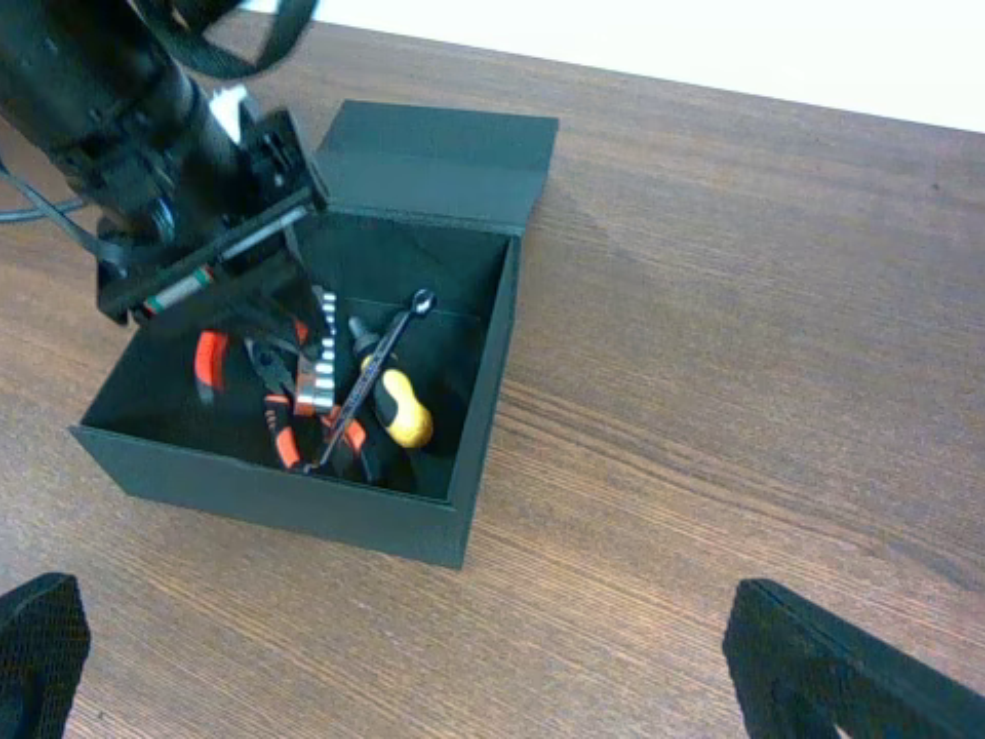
the screwdriver approach depth from the jaw tips	27 centimetres
